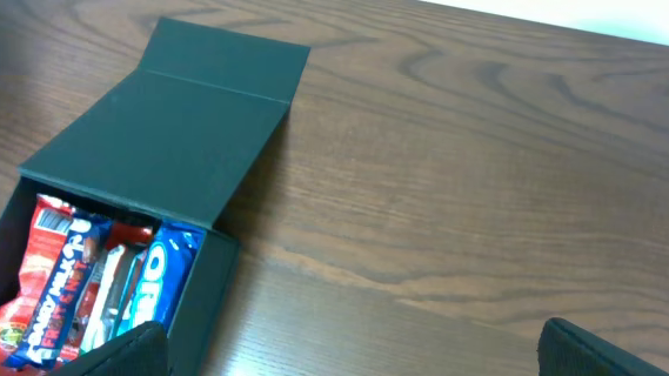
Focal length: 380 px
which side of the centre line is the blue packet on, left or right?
left

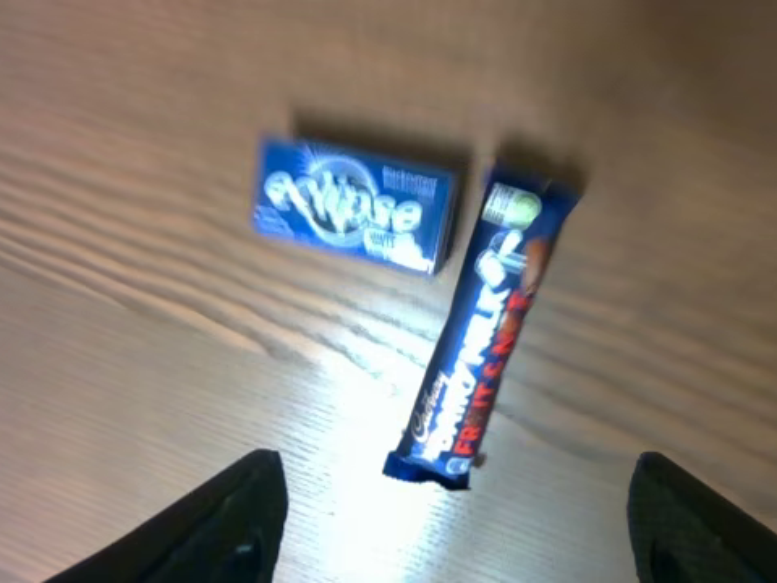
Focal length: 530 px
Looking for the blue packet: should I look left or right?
right

